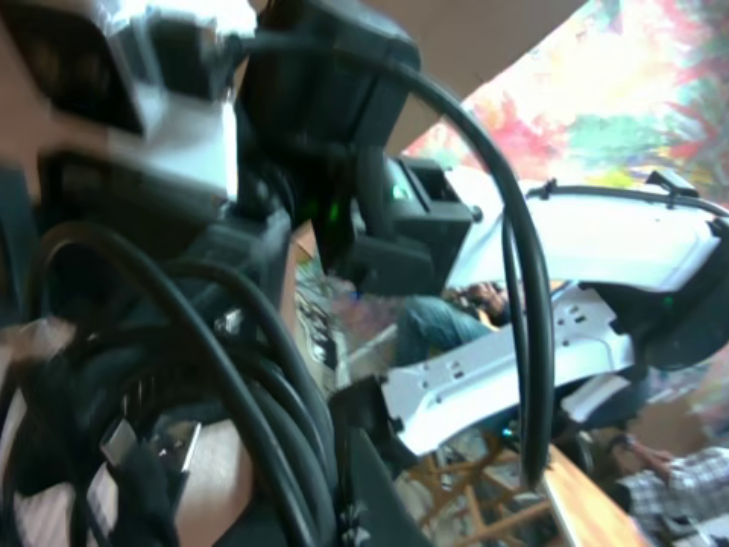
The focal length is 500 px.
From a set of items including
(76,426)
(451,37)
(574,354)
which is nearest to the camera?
(76,426)

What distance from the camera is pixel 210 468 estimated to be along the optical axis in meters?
0.445

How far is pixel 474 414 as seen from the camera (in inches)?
16.73

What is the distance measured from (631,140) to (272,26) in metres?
2.709

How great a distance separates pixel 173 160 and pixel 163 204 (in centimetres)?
1.7

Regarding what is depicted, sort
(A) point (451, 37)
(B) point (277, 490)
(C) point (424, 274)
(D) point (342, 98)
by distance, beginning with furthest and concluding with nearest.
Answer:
(A) point (451, 37) → (C) point (424, 274) → (D) point (342, 98) → (B) point (277, 490)

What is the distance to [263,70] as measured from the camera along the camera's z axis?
0.193m

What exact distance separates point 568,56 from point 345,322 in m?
1.762

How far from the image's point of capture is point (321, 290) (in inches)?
113.29

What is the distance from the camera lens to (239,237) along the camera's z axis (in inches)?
5.71

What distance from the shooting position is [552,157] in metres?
2.497

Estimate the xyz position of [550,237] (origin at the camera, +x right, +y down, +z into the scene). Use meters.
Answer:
(0.112, -0.021, 0.304)

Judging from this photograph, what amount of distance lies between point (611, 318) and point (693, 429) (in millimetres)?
4103

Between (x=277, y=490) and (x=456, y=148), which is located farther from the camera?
(x=456, y=148)

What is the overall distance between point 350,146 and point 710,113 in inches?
112.91

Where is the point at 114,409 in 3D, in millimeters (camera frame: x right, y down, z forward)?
(-62, 34, 117)

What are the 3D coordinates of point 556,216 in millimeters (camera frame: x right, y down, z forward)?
(113, -34, 297)

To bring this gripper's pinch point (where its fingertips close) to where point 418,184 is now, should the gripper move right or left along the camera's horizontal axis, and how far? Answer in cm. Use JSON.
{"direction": "right", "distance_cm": 3.6}

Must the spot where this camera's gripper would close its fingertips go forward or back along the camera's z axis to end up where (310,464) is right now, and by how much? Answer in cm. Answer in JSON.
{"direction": "back", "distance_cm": 2.0}

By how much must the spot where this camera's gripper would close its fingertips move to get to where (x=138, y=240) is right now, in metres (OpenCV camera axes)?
(-0.068, -0.045, 0.064)

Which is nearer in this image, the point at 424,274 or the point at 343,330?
the point at 424,274

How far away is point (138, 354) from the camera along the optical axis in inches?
4.51

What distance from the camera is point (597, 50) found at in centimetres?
224.6

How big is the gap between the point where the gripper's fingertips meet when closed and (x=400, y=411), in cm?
33.2

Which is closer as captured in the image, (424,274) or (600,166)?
(424,274)

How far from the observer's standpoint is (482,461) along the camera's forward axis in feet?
6.959

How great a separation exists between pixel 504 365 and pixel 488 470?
2.194 metres
